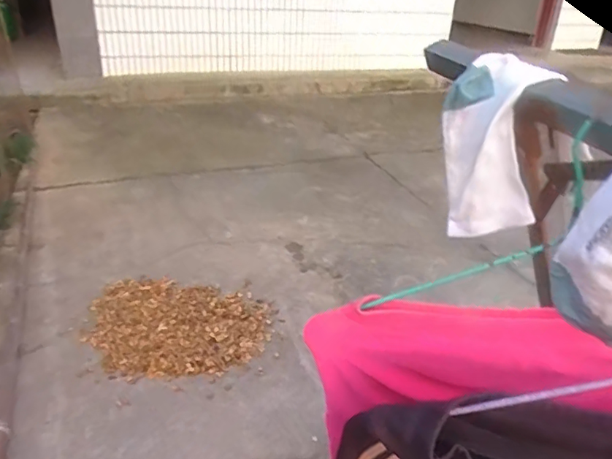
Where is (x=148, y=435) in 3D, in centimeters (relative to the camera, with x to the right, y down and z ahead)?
(-53.0, 69.3, 172.4)

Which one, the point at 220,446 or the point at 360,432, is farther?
the point at 220,446

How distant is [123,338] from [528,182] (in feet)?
6.615

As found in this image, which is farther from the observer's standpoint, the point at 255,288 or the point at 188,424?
the point at 255,288

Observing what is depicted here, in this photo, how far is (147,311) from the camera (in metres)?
2.375

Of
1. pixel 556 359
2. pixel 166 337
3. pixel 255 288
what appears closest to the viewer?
pixel 556 359

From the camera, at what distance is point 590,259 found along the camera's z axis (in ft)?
1.074

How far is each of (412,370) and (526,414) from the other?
0.111 meters

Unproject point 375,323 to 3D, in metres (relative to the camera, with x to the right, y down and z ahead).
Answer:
(0.056, 0.076, 0.413)

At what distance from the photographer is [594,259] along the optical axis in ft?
1.065

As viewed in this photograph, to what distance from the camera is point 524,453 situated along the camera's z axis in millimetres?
340

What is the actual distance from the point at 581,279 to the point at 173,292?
2342mm

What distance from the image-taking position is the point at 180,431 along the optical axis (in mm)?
1749

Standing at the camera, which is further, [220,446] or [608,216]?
[220,446]

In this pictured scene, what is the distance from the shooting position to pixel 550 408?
0.322m

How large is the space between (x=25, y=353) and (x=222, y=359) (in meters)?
0.809

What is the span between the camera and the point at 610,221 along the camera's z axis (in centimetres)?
31.4

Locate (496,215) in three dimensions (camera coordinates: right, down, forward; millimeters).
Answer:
(170, -12, 457)

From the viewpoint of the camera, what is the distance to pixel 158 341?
2.137 meters

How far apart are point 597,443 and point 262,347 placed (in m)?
1.898

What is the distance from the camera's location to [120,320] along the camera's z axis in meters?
2.280

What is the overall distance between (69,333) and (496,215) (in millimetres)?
2224

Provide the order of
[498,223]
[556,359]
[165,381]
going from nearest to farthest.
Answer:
[556,359]
[498,223]
[165,381]
